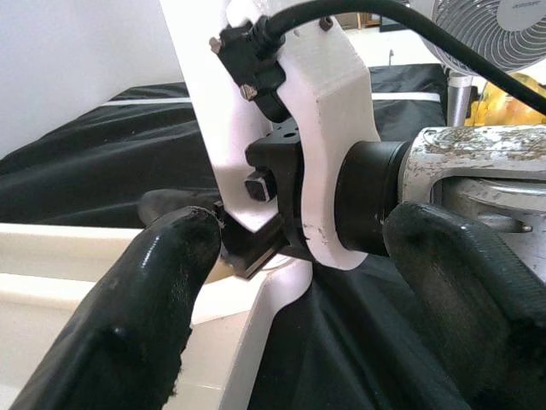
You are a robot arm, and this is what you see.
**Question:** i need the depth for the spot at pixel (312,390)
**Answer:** 214 mm.

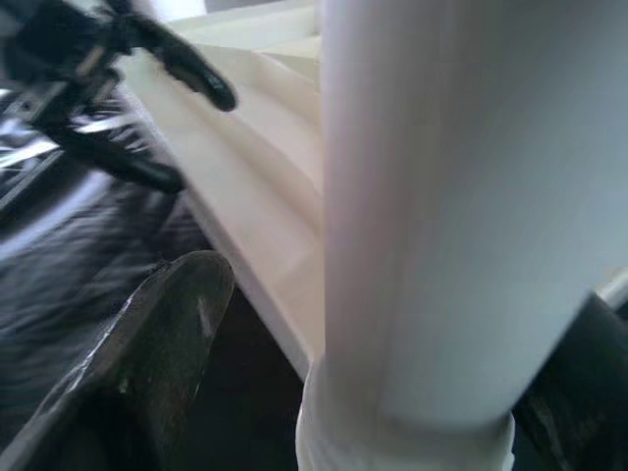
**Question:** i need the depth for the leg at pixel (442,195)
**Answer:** 48 mm.

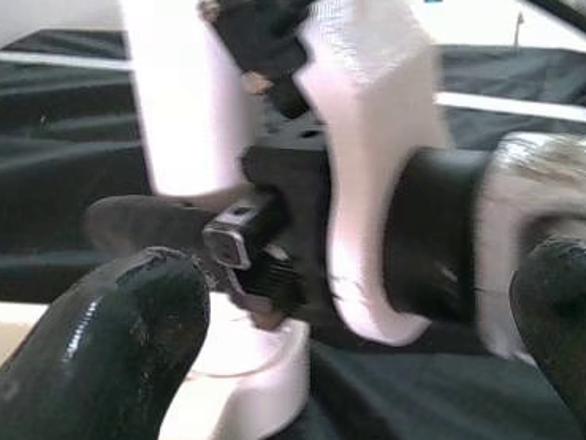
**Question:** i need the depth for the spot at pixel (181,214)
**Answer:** 193 mm.

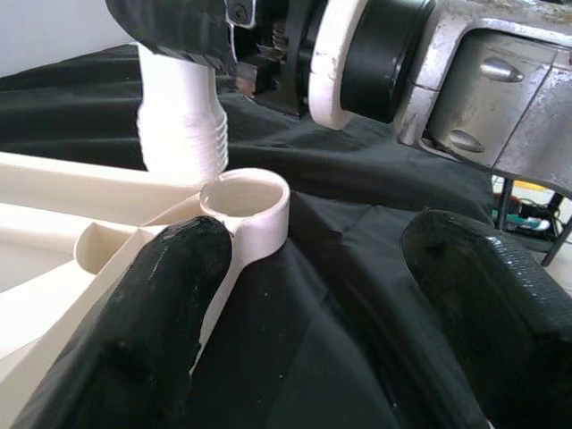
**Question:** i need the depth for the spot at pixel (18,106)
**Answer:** 488 mm.

